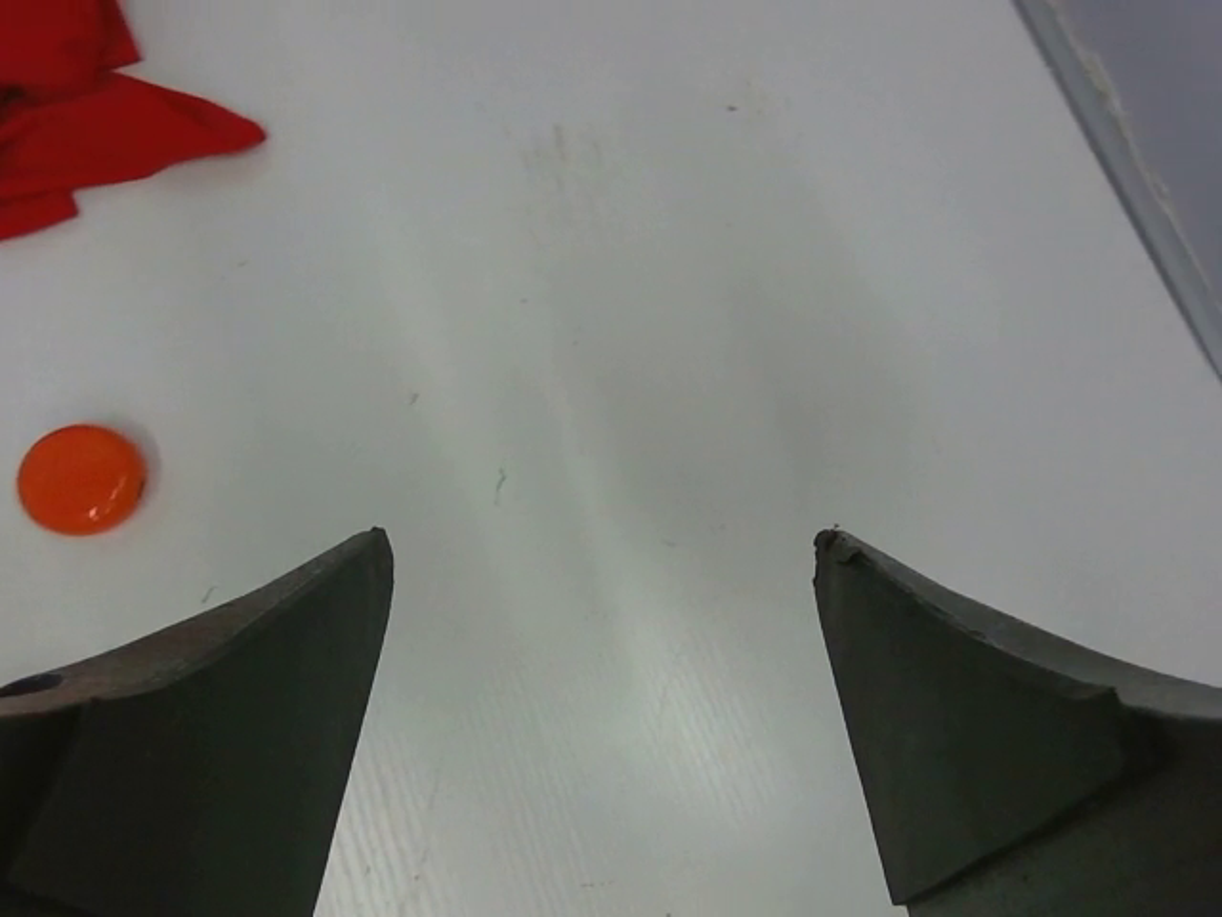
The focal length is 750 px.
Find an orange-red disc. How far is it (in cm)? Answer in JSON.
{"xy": [83, 476], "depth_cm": 31.4}
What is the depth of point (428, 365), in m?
0.353
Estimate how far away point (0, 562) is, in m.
0.322
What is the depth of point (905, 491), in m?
0.359
